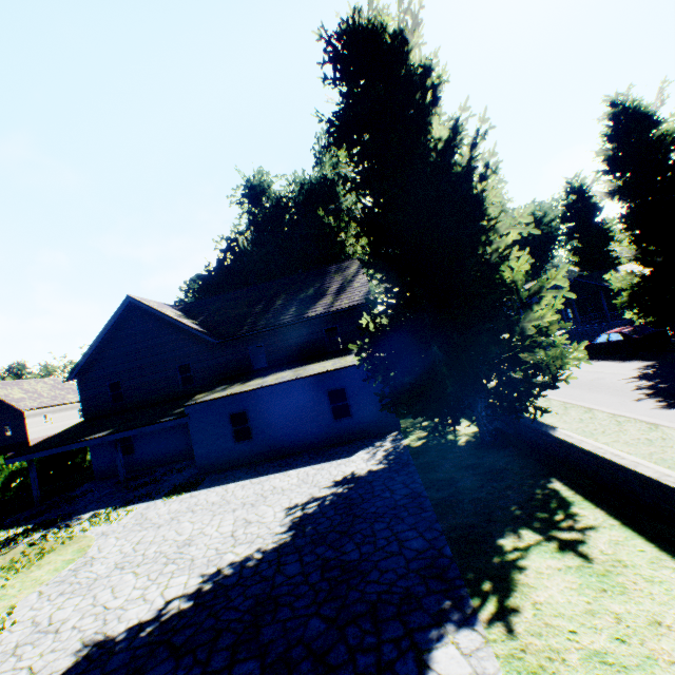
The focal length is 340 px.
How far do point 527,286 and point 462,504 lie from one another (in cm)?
7076

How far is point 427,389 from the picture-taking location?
999cm

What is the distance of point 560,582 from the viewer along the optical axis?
4.73 meters

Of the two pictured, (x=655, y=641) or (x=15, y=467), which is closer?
(x=655, y=641)

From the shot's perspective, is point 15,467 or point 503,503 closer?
point 503,503

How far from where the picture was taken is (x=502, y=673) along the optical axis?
12.1ft

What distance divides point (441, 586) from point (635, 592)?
2.44m

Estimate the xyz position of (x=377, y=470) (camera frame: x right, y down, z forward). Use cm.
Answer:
(129, 435, 1099)

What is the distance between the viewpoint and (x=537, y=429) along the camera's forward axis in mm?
9047

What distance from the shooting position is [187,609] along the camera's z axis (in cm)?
618

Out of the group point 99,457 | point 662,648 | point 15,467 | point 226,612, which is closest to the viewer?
point 662,648

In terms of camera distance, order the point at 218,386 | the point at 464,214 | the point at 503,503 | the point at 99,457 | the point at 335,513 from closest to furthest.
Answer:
the point at 503,503 < the point at 335,513 < the point at 464,214 < the point at 218,386 < the point at 99,457

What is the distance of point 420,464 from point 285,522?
14.6 ft

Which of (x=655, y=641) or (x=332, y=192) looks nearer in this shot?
(x=655, y=641)

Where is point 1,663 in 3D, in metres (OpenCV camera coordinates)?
(-5.87, 5.71, 5.90)

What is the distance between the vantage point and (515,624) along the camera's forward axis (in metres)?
4.25

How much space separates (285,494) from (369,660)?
7.06 meters

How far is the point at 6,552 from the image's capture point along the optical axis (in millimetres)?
11875

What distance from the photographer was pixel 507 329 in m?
10.0

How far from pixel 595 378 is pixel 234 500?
17.3 metres

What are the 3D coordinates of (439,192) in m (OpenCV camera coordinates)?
(2.93, -4.17, 9.71)

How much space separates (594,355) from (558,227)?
3081cm

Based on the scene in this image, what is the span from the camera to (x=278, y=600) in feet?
19.0
